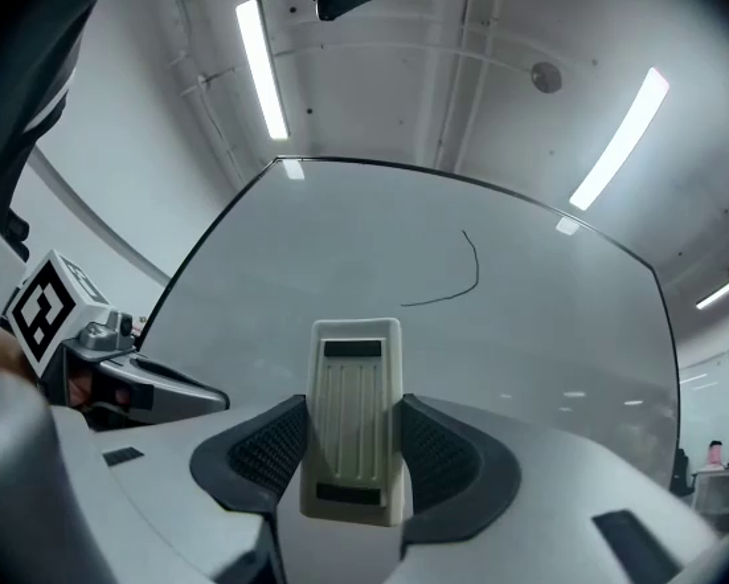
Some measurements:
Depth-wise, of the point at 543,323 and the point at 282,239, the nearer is the point at 543,323.
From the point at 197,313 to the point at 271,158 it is 107.1 inches.
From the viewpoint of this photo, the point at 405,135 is 66.8 inches away.
